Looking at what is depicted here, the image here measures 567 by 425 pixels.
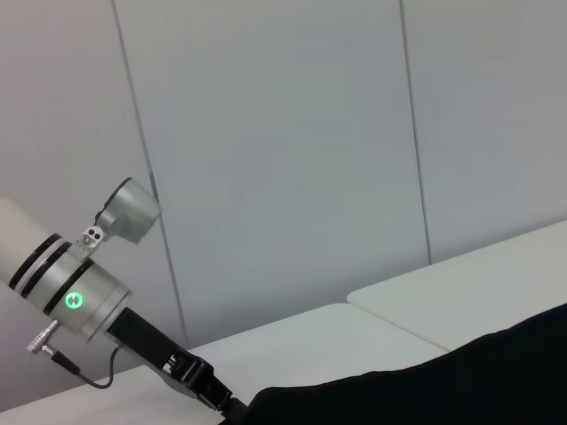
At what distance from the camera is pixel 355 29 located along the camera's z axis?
2.778ft

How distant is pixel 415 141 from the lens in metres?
0.912

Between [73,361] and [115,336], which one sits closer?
[115,336]

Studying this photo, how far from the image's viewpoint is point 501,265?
87.4 cm

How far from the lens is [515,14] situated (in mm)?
933

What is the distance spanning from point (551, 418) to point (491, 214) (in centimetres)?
52.6

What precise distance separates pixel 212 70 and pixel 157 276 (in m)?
0.281

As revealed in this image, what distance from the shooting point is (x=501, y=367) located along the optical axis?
1.931ft

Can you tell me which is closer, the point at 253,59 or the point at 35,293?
the point at 35,293

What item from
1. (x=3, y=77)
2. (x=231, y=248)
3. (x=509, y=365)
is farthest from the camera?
(x=231, y=248)

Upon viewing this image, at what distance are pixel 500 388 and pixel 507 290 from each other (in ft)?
0.819

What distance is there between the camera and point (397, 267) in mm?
938

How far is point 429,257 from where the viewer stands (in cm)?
95.6

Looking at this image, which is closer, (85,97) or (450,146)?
(85,97)

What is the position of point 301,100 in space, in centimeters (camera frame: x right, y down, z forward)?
(2.4, -15.5, 83.9)

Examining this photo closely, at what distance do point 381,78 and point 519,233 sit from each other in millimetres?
367

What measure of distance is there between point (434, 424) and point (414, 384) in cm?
6.9

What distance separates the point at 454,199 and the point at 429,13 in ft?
0.937

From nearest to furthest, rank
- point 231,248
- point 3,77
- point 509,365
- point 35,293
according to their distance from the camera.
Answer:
1. point 35,293
2. point 509,365
3. point 3,77
4. point 231,248

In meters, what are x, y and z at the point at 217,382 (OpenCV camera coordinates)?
(-0.057, 0.149, 0.536)

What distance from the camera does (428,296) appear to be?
808 millimetres

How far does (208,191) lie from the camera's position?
819mm

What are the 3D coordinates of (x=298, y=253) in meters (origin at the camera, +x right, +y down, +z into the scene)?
(0.021, 0.059, 0.877)
